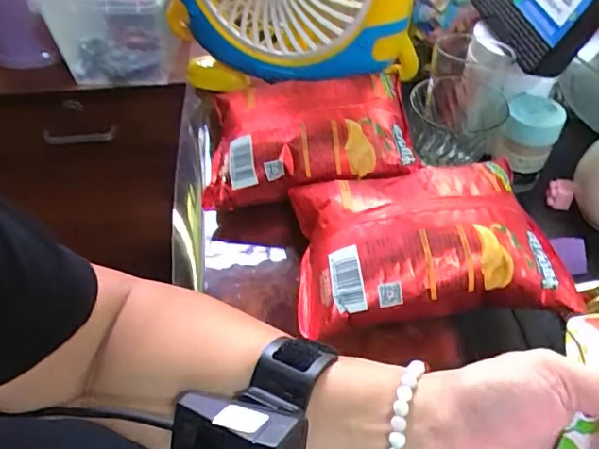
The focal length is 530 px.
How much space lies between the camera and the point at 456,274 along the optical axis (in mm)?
341

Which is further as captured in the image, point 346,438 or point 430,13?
point 430,13

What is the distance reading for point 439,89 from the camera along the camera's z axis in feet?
1.600

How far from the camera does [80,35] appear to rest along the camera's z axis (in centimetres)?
68.8

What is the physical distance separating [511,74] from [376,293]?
0.238m

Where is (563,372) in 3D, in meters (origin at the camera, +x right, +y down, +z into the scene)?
(0.125, 0.070, 0.249)

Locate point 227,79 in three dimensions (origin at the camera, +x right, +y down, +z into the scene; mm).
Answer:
(-79, -158, 570)

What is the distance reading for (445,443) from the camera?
0.824 ft

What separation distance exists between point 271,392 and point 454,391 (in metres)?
0.093

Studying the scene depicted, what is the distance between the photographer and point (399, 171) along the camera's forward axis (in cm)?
42.5

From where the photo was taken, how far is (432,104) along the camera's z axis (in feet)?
1.630

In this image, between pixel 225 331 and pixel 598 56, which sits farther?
pixel 598 56

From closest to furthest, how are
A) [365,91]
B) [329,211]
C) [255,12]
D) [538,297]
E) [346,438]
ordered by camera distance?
[346,438] → [538,297] → [329,211] → [365,91] → [255,12]

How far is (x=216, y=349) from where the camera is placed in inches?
11.70

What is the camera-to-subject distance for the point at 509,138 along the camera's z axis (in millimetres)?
457

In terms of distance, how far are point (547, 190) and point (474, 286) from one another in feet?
0.648

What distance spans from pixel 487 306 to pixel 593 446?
0.385ft

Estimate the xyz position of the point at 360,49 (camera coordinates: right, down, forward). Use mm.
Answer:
(56, -161, 483)

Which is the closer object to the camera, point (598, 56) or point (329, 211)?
point (329, 211)

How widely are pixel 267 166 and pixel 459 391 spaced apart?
234 mm

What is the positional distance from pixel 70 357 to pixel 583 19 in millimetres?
419

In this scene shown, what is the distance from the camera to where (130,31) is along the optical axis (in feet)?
2.450

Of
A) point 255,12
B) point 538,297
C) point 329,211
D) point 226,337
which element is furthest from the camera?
point 255,12
